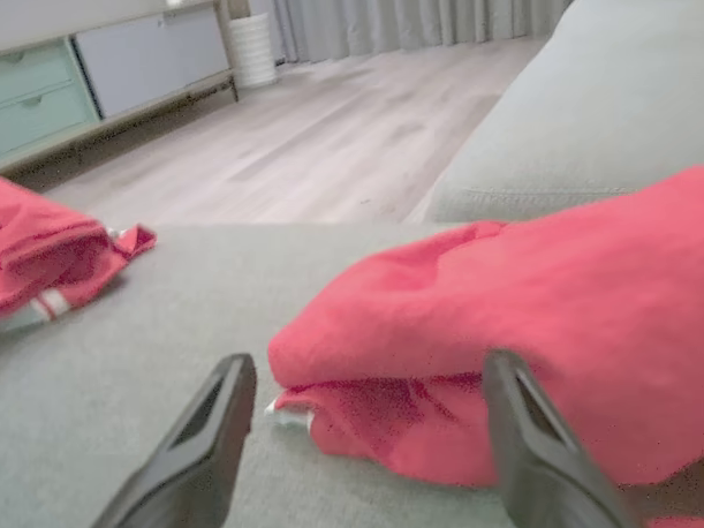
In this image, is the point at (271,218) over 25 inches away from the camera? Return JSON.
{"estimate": true}

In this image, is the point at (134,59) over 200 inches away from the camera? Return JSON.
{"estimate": false}

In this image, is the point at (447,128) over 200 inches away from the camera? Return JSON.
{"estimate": false}

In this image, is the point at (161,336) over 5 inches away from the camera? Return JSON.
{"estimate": true}

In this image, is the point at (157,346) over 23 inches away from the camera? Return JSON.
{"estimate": false}

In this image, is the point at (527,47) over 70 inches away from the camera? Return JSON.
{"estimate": true}

